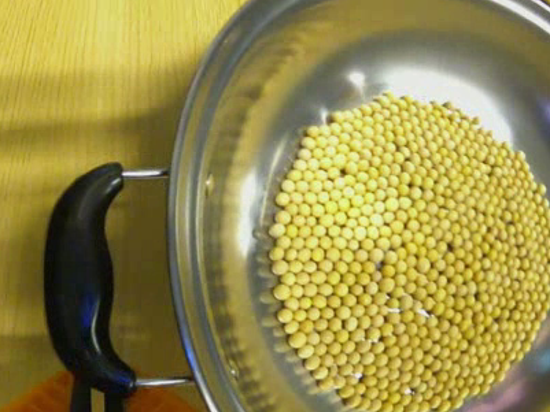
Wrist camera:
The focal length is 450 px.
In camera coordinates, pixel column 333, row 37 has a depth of 7.9 inches.
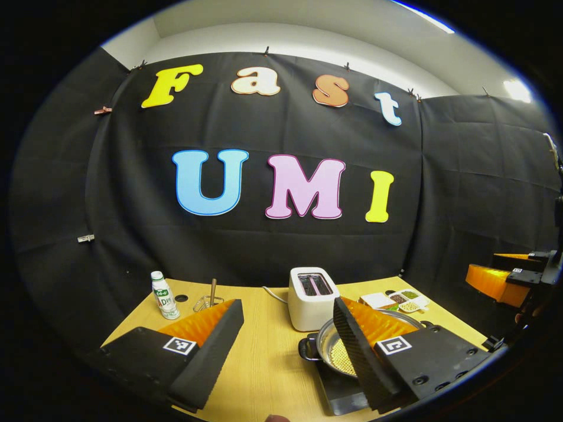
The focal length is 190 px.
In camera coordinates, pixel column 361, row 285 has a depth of 27.2 inches.
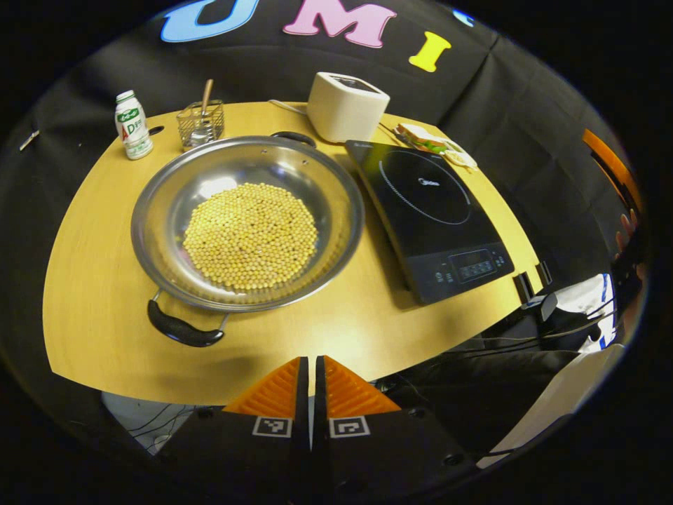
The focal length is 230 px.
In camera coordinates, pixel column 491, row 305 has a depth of 12.2 inches.
